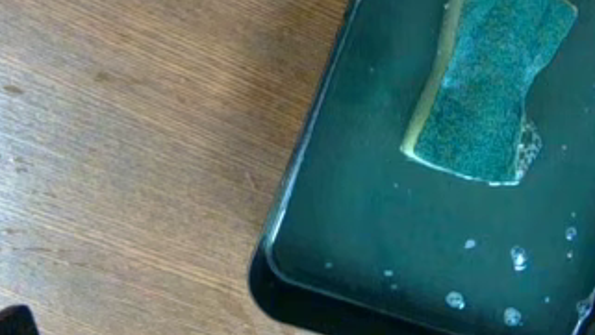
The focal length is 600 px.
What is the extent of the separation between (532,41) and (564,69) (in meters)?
0.04

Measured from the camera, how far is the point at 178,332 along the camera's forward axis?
1.122 ft

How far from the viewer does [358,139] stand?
304 mm

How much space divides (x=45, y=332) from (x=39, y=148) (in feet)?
0.34

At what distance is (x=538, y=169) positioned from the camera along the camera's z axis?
0.30m

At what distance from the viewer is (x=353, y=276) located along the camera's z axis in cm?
32.5

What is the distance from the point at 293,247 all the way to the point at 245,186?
4.1 centimetres

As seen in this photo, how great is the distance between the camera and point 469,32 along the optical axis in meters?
0.27

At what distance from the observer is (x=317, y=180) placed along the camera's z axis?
1.022 ft

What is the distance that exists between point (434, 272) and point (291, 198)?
0.09 metres

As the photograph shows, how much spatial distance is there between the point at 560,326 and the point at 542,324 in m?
0.01

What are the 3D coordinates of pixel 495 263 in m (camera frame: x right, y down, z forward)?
(0.106, 0.051, 0.319)

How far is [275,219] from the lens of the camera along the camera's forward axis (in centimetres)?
31.6

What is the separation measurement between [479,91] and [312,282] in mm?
134

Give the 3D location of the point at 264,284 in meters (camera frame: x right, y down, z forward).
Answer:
(-0.016, 0.059, 0.315)

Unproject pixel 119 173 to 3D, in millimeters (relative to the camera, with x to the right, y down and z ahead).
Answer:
(-91, 2, 317)

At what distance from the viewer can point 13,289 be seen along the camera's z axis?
0.34 metres

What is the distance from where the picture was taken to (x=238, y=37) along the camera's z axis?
0.30 meters

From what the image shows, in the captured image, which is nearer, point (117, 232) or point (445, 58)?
point (445, 58)
